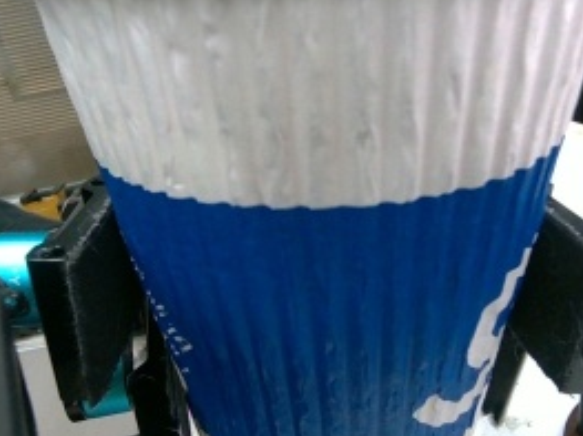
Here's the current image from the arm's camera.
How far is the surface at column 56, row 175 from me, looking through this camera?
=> It's about 2313 mm away.
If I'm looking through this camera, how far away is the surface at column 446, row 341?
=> About 72 mm.
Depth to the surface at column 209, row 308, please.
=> Its depth is about 68 mm.
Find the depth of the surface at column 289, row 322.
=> I'd estimate 66 mm.
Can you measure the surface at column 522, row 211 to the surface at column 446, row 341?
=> 22 mm or so.
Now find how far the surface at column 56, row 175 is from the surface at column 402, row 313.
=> About 2542 mm apart.
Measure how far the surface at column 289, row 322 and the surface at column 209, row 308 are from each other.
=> Approximately 12 mm.
